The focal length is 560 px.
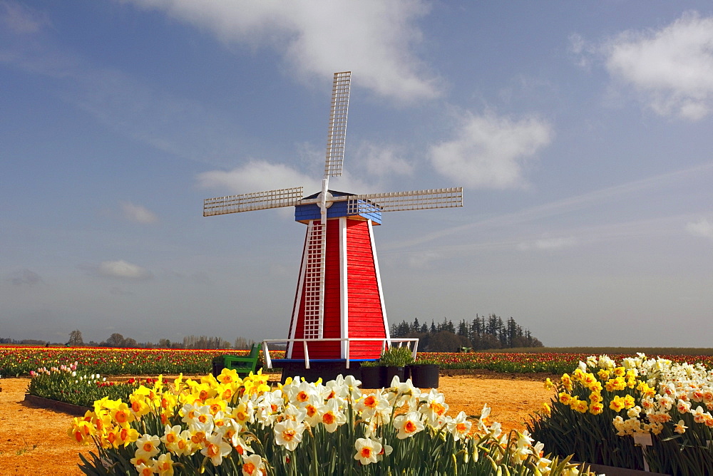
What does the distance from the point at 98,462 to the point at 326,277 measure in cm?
1378

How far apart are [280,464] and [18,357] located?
2194 cm

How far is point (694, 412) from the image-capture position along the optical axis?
463cm

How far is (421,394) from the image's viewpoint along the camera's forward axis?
9.52 feet

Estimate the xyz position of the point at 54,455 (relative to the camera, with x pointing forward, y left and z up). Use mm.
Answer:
(7164, 3858, -2783)

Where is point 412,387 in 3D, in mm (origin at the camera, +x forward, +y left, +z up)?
(2850, -284, -759)

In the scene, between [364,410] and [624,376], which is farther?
[624,376]

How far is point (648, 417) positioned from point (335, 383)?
355 cm

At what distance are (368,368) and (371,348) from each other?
2.77 meters

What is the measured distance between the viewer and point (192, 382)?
3324mm

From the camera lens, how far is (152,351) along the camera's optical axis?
2697 cm

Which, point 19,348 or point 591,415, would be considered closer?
point 591,415

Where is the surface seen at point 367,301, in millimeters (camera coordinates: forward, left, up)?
(17125, -338, -1927)

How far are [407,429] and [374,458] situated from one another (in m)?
0.24

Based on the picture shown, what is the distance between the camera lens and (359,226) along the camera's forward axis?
17609 millimetres

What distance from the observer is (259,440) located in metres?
2.59

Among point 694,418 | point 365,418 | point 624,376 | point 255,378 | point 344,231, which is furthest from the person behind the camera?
point 344,231

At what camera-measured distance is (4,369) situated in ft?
62.9

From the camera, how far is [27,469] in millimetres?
6453

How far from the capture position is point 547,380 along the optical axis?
5832mm

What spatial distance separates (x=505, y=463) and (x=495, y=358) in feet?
73.9

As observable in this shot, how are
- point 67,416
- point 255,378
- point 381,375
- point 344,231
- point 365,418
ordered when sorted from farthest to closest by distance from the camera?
1. point 344,231
2. point 381,375
3. point 67,416
4. point 255,378
5. point 365,418

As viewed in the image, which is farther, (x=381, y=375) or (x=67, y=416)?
(x=381, y=375)
